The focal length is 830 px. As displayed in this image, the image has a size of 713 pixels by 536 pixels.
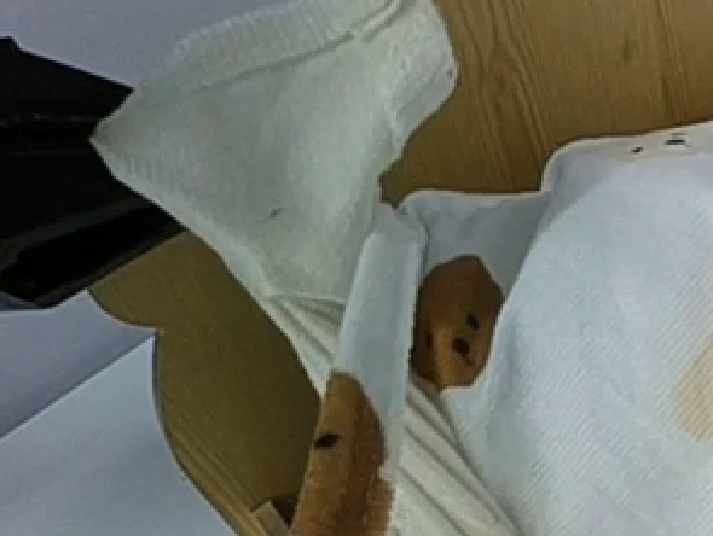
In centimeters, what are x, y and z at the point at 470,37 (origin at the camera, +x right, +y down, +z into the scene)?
(4.1, -8.4, 29.3)

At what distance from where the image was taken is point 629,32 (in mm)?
334

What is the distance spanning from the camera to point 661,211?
17.6 centimetres

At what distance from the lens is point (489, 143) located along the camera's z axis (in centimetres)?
31.8

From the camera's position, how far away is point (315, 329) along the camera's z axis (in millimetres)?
164

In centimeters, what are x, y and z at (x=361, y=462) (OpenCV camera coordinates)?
(0.1, 2.8, 11.7)

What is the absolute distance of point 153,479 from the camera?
508mm

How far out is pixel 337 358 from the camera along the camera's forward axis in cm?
13.9

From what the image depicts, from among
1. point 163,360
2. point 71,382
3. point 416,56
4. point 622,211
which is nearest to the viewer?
point 416,56

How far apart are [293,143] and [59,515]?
443 mm

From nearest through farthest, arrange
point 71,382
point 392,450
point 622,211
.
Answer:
point 392,450
point 622,211
point 71,382

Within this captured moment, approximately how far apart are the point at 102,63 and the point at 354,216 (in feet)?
1.44

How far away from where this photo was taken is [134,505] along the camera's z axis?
49.5cm

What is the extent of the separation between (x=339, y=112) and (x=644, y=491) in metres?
0.10

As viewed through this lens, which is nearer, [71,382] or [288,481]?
[288,481]

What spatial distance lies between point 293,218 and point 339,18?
1.52 inches

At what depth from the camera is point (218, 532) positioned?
0.46 metres

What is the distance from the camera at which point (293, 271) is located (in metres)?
0.16

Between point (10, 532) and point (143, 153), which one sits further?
point (10, 532)

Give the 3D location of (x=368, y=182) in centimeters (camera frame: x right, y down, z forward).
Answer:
(0.2, -1.6, 15.8)

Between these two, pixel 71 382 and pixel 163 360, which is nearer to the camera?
pixel 163 360

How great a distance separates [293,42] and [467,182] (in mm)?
182

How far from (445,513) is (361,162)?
7.7 centimetres
